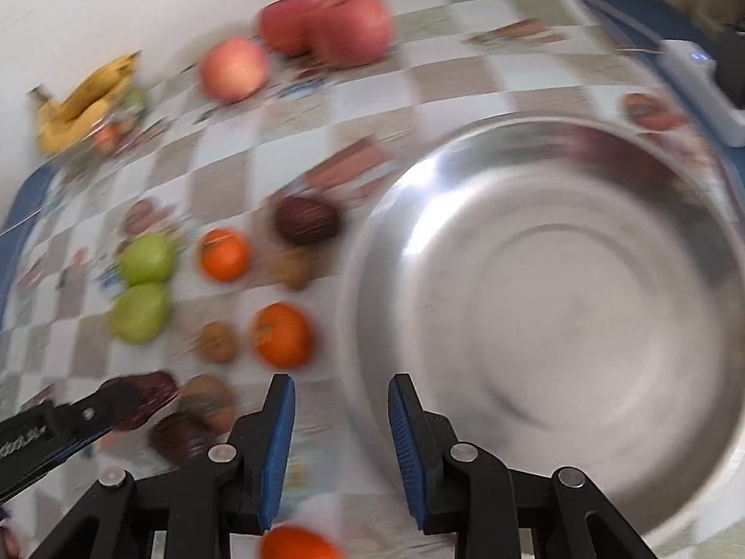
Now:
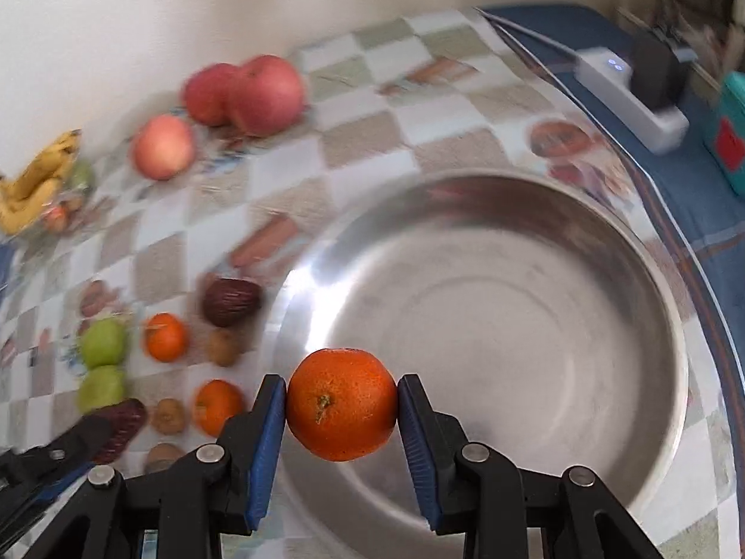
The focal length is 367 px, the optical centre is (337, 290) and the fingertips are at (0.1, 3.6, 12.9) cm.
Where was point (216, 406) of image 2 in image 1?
[282, 331]
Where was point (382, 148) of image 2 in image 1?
[474, 91]
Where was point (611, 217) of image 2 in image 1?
[704, 190]
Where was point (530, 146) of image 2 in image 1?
[620, 112]
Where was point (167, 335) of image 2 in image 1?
[226, 253]
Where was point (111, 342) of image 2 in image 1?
[156, 258]
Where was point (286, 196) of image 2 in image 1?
[371, 123]
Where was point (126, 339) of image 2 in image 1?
[175, 258]
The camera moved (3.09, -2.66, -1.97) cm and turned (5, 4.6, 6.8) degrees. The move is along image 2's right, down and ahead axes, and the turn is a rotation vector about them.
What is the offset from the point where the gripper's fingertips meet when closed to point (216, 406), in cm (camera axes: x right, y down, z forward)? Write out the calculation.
In image 1: (282, 331)
Lens distortion: too large to triangulate
Estimated depth ≈ 19.2 cm
Right of the camera ≈ -6.8 cm
Down from the camera ≈ 6.5 cm
From the fingertips = (right, down, depth) - fingertips = (-6.8, 6.5, 19.2) - (0.1, 3.6, 12.9) = (-6.9, 2.9, 6.3) cm
Would closing now pinch that exact spot? no
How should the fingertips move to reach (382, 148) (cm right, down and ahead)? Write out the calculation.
In image 1: (474, 91)
Lens distortion: too large to triangulate
Estimated depth ≈ 25.5 cm
Right of the camera ≈ 3.3 cm
Down from the camera ≈ -10.5 cm
From the fingertips = (right, down, depth) - fingertips = (3.3, -10.5, 25.5) - (0.1, 3.6, 12.9) = (3.2, -14.1, 12.6) cm
Would closing now pinch that exact spot? no
